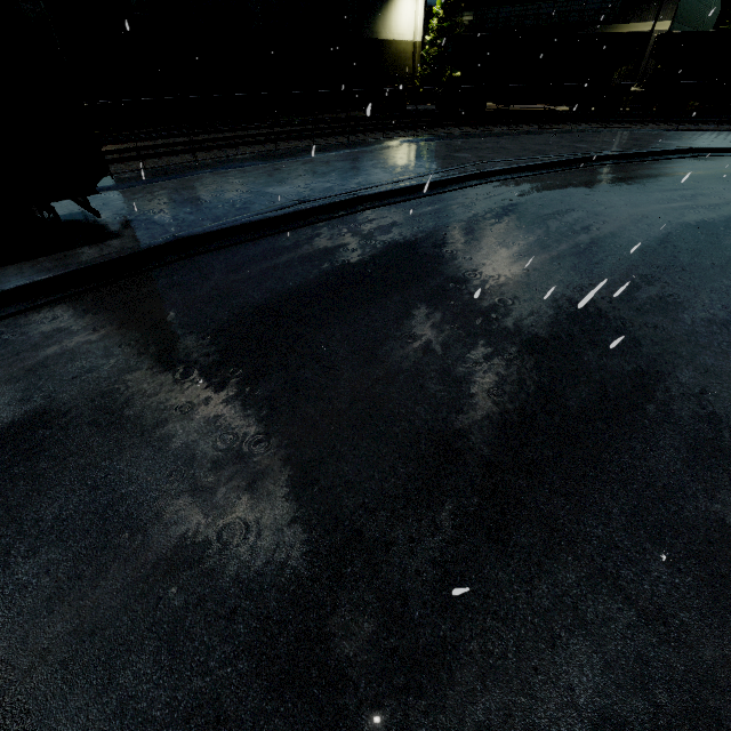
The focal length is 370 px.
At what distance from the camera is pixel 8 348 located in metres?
5.10

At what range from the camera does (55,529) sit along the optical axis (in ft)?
10.1

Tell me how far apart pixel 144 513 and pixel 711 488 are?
5061mm

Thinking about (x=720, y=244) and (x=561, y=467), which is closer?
(x=561, y=467)

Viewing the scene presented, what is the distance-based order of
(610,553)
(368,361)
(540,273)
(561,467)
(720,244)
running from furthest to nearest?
(720,244) → (540,273) → (368,361) → (561,467) → (610,553)

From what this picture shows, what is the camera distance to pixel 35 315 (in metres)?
5.79

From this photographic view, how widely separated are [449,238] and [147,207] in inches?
303

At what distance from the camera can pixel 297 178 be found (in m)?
11.7

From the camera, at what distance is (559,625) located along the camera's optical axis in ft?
8.25

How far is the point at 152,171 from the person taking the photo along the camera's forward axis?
44.2ft

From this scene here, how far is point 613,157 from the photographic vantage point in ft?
47.5

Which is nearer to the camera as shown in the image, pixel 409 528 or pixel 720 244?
pixel 409 528

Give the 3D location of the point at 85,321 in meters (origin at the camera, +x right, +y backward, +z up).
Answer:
(-4.33, -5.64, 0.68)

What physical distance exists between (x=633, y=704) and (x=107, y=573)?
3.66m

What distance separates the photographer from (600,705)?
7.21 ft

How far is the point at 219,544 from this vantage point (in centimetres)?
297

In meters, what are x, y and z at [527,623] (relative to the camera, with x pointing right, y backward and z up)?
(1.12, -2.53, -1.78)

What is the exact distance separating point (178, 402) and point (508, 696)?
3975 millimetres

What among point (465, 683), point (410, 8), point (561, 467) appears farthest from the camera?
point (410, 8)

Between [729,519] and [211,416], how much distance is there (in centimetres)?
494

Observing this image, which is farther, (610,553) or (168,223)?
(168,223)

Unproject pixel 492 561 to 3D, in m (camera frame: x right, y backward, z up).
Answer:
(0.99, -2.85, -1.53)

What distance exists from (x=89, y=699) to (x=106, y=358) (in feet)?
12.7
